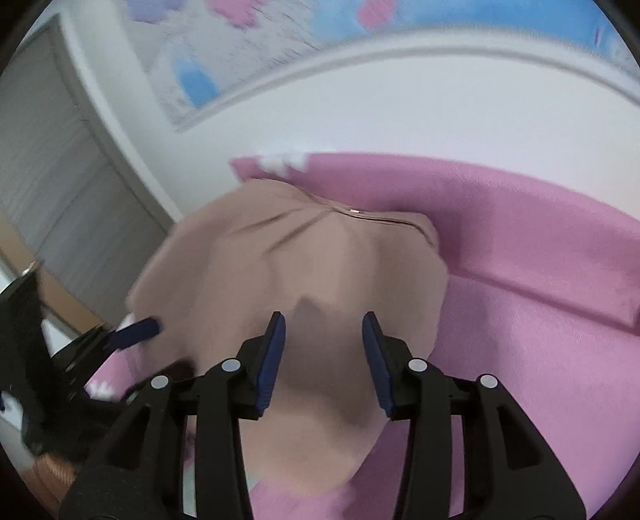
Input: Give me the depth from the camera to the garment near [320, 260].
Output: The camera is 15.4 cm from the garment near [320, 260].
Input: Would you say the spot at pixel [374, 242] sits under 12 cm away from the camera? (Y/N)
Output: N
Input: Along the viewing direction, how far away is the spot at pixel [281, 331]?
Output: Its depth is about 10.7 cm.
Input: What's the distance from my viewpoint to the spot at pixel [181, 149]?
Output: Looks like 45.8 cm.
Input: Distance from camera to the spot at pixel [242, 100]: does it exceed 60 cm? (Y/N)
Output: N
